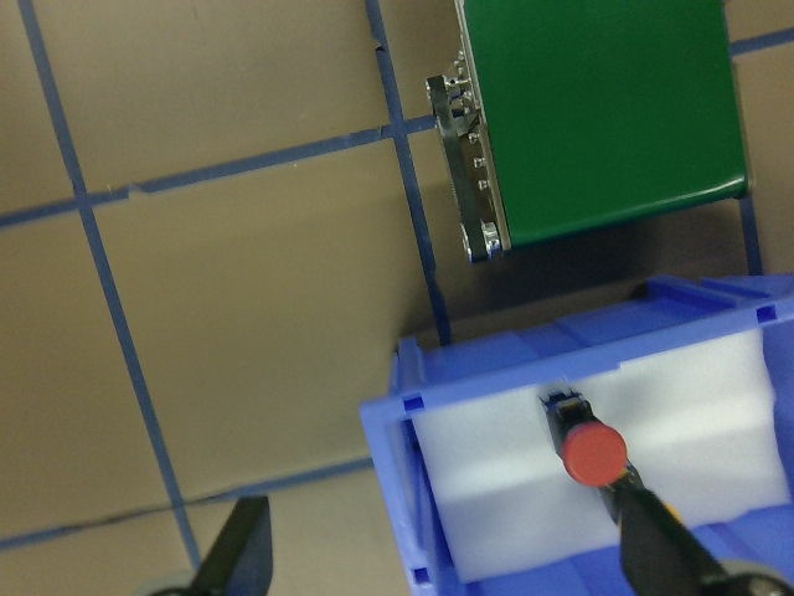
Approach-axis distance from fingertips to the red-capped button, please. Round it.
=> 18 centimeters
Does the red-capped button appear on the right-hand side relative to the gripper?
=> Yes
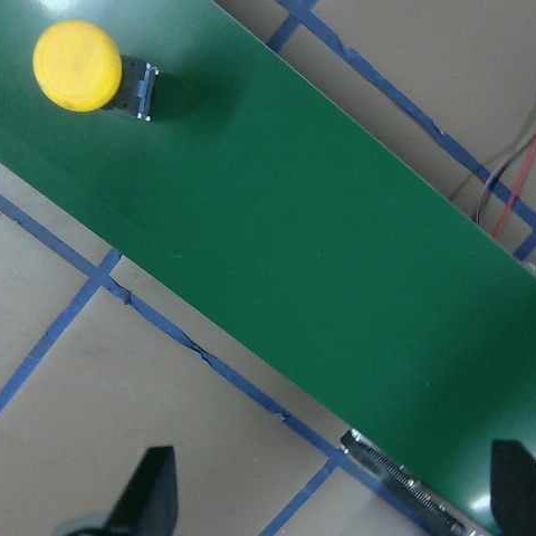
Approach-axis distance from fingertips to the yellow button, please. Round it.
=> 11 centimeters
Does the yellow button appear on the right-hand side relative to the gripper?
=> No
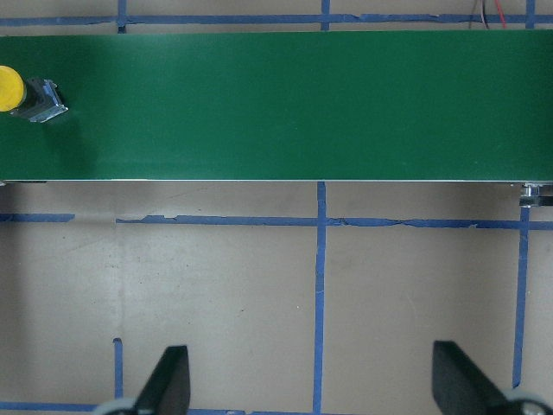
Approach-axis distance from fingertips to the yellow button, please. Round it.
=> 20 centimeters
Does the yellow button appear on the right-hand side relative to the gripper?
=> No
